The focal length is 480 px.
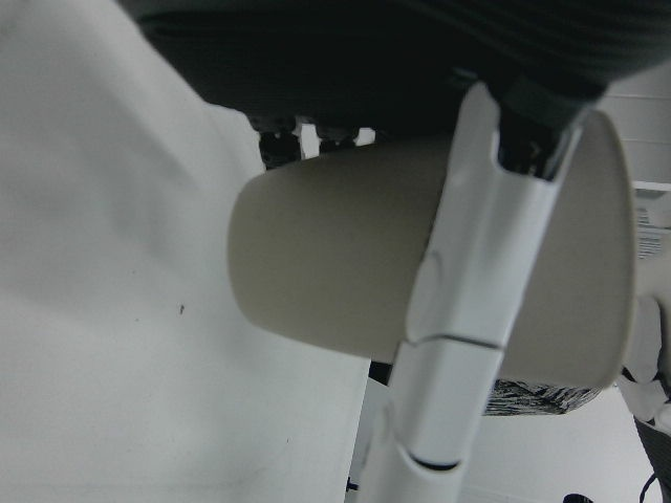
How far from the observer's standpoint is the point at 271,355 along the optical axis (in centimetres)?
56.5

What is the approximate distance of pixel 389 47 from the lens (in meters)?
0.07

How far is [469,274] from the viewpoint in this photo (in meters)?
0.08

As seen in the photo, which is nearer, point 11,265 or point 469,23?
point 469,23

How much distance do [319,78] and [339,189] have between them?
1.51 inches

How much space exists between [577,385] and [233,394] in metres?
0.42

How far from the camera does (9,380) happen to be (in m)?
0.23

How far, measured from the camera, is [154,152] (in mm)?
309

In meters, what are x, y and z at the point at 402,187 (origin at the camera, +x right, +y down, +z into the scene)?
(0.015, -0.014, 0.110)

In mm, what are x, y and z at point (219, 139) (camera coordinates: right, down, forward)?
(-93, -87, 384)

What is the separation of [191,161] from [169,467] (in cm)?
23.7

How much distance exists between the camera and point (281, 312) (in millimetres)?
129

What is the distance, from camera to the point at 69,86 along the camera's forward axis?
239 mm

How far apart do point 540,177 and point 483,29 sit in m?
0.02

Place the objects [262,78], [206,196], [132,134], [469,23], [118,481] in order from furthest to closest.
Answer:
[206,196]
[118,481]
[132,134]
[262,78]
[469,23]

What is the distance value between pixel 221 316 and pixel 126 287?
0.452 ft

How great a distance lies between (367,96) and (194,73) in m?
0.03

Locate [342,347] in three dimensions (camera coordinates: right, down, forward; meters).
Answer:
(0.001, 0.025, 0.126)

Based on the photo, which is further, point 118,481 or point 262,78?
point 118,481

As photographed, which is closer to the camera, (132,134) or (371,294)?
(371,294)

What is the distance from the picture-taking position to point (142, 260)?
0.31 meters

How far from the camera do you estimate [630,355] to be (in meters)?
0.34

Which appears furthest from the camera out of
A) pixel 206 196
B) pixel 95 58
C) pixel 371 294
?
pixel 206 196
